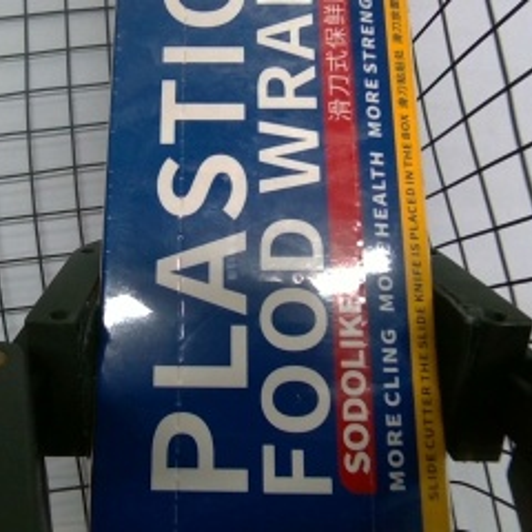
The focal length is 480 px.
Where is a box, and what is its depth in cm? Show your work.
Pixel: (271, 424)
Edge pixels: (105, 266), (428, 266)
Apparent size = 428 − 105 = 323 px
Physical size ≈ 5.3 cm
Distance = focal length × physical size / apparent size = 480 × 5.3 / 323 = 7.9 cm
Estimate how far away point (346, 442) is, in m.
0.07
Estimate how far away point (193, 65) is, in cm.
8.6
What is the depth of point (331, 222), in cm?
8.0
